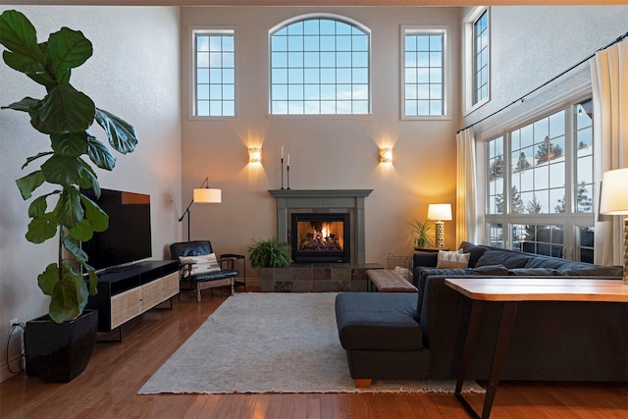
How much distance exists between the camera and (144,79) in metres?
4.84

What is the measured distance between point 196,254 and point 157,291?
1454mm

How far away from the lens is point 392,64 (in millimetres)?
6277

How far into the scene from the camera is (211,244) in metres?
6.23

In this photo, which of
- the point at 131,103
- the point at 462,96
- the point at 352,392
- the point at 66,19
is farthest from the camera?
the point at 462,96

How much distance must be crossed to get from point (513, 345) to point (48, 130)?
326cm

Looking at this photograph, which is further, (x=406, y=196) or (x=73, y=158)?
(x=406, y=196)

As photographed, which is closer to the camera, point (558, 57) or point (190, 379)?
point (190, 379)

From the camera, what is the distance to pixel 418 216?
6.30m

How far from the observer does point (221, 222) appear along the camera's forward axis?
6.26 meters

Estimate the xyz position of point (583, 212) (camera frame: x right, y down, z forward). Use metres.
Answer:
(2.68, 0.03, 3.59)

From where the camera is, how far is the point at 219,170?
6.27m

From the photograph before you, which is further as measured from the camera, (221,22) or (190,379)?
(221,22)

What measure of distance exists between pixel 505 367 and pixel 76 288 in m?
2.97

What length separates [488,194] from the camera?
5637 mm

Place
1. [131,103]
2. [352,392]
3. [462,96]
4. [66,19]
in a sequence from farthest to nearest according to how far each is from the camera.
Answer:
[462,96] > [131,103] > [66,19] > [352,392]

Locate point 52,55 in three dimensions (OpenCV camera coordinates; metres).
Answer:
(-1.67, -0.99, 2.30)

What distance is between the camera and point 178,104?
20.0ft

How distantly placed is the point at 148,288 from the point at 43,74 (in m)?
2.33

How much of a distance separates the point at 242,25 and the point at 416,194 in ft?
13.8

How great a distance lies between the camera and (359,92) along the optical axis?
21.0 ft

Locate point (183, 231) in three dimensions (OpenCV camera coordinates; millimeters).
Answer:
(-2271, 374, 6246)

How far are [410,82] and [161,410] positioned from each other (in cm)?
605
